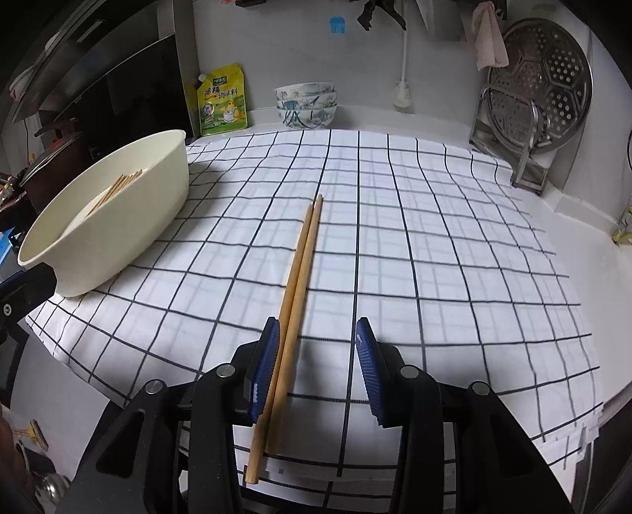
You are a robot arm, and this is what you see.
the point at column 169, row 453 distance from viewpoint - 4.6 cm
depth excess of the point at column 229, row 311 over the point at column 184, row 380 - 3.7 cm
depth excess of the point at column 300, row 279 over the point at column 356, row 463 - 8.3 cm
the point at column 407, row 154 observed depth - 33.1 cm
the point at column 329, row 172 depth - 30.0 cm
